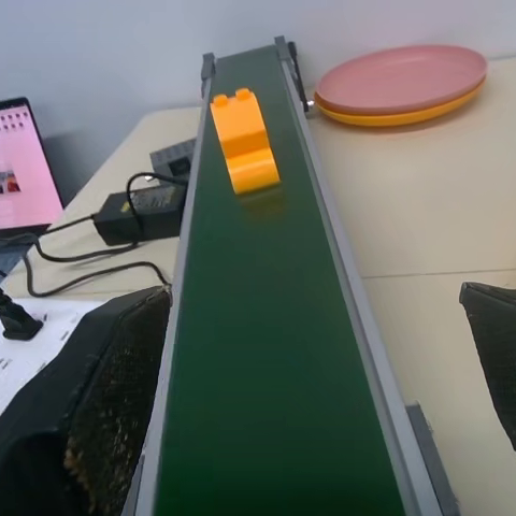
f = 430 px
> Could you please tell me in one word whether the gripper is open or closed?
Open
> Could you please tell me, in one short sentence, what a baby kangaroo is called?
A baby kangaroo is called a joey.
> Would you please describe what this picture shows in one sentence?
An orange toy-like piece sits on a green conveyor belt between two dark gripper fingers, with plates, a black power adapter and cables on the pale table around it.
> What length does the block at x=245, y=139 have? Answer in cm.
Roughly 6.9 cm.
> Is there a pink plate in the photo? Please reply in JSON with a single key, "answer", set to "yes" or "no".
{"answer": "yes"}
